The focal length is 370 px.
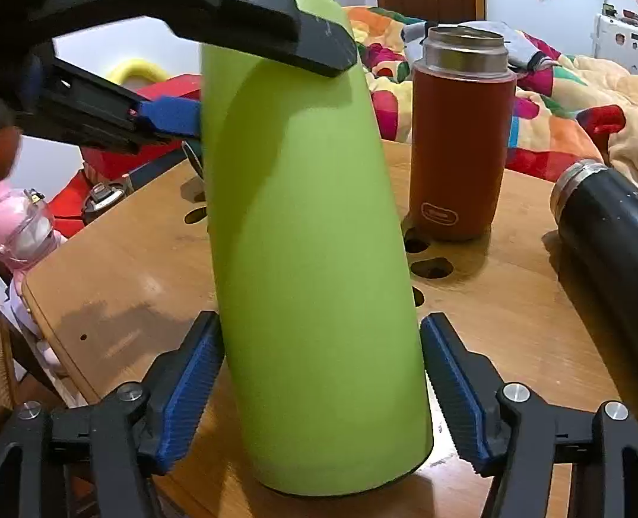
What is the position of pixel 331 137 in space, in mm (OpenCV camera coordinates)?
(4, -34, 101)

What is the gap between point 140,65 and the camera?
3.762 feet

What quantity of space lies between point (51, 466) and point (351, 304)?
0.278ft

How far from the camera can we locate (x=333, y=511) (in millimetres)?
122

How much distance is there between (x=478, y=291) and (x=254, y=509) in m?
0.163

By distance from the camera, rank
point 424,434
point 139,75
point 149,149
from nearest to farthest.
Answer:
1. point 424,434
2. point 149,149
3. point 139,75

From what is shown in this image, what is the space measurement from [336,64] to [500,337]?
15.3cm

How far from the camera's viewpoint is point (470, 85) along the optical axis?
6.12 inches

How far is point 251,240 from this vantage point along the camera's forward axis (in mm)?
98

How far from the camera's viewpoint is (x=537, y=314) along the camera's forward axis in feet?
0.586

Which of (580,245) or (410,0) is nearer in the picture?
(580,245)

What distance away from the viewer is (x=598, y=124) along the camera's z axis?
0.438 meters

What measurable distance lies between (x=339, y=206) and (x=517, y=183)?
24.5 cm

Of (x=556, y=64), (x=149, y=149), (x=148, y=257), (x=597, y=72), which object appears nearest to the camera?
(x=148, y=257)

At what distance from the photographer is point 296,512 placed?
122mm

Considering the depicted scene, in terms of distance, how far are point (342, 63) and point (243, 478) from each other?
16.3cm

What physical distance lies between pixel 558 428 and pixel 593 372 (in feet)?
0.388

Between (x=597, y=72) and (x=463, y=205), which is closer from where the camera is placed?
(x=463, y=205)

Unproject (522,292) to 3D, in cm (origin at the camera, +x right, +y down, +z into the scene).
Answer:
(11.9, 2.2, 19.1)

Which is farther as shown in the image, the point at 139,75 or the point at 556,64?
the point at 139,75

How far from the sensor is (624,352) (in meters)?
0.147

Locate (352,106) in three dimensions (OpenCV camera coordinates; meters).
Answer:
(0.010, -0.047, 0.106)

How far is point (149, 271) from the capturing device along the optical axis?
237 mm
